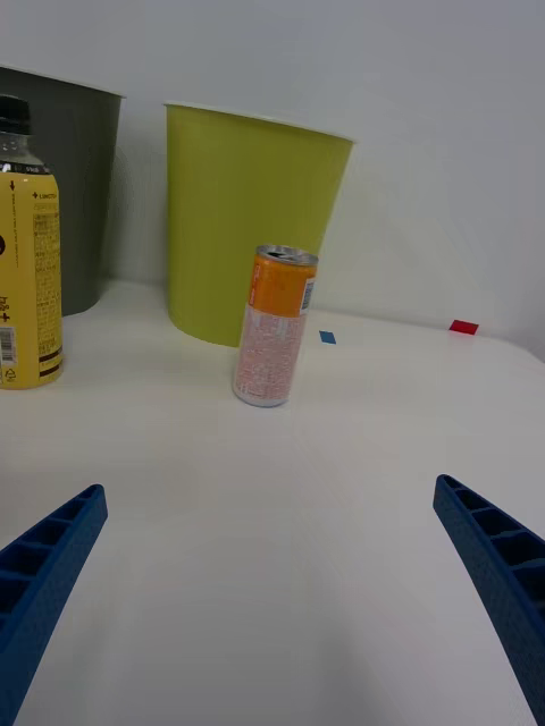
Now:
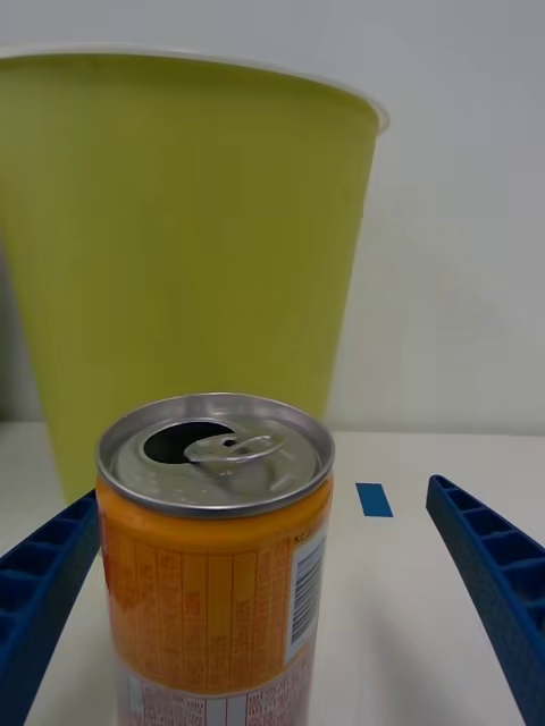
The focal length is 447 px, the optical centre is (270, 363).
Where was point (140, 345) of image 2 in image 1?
[240, 231]
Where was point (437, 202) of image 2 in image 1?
[387, 178]
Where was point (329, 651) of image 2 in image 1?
[301, 373]
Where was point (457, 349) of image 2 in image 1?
[388, 268]
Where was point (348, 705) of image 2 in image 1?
[307, 385]
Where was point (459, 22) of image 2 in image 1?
[410, 78]
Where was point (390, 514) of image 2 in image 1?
[335, 343]
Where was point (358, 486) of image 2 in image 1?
[320, 332]
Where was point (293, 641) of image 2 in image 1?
[302, 309]
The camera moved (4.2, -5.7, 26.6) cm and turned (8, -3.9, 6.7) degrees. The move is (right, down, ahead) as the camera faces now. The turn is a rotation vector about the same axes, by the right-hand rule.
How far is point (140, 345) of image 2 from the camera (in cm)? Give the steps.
In image 1: (240, 231)
Lens distortion: small
Without the rotation = (240, 231) rotated by (-8, 3.9, -6.7) degrees = (260, 299)
Disparity in x = 260 - 140 = 120 px
Pixels from centre = 260 - 270 = -10 px
Depth = (focal length * move right - pixels from centre * move ahead) / disparity = (447 * 4.2 - (-10) * 26.6) / 120 = (1877.4 - (-266)) / 120 = 2143.4 / 120 = 17.9 cm
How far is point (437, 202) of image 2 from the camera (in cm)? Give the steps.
In image 1: (387, 178)
Lens distortion: small
Without the rotation = (387, 178) rotated by (-8, 3.9, -6.7) degrees = (395, 231)
Disparity in x = 395 - 437 = -42 px
Pixels from centre = 395 - 270 = 125 px
Depth = (focal length * move right - pixels from centre * move ahead) / disparity = (447 * 4.2 - 125 * 26.6) / (-42) = (1877.4 - 3325) / (-42) = -1447.6 / (-42) = 34.5 cm
